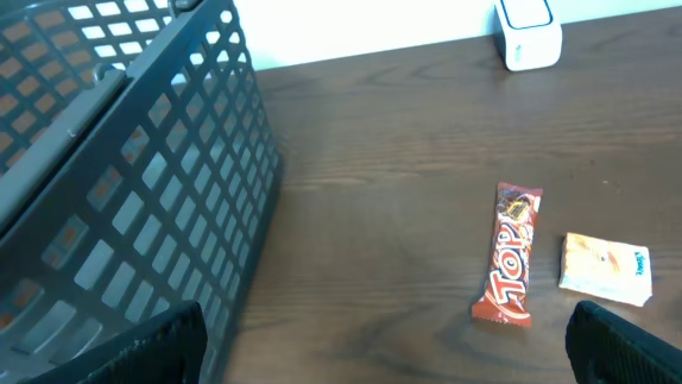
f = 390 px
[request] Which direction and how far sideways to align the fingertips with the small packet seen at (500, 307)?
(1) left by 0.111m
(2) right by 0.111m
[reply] 2
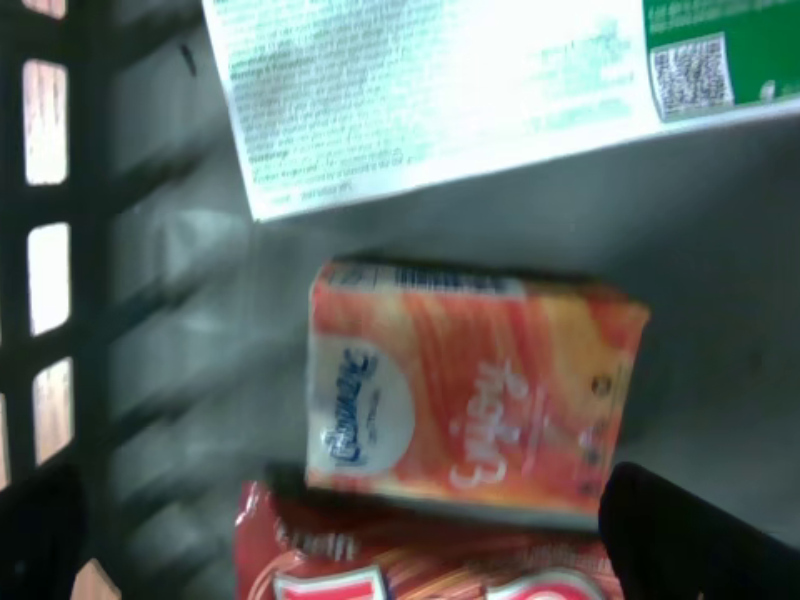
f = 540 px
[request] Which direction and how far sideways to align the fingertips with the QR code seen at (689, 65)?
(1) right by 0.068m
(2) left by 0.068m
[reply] 1
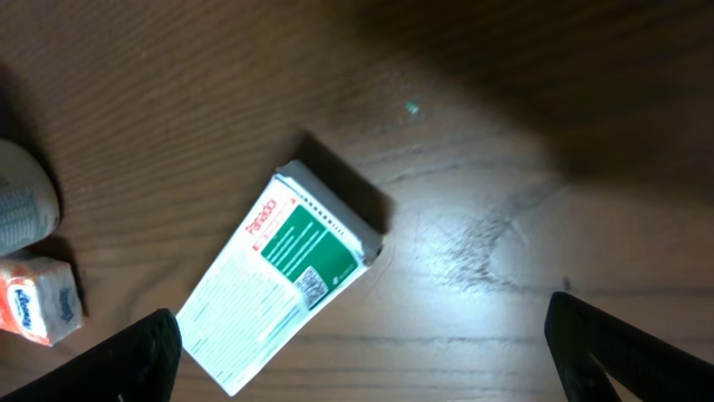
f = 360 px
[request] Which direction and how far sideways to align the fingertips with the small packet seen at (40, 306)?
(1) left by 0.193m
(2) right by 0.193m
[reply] 1
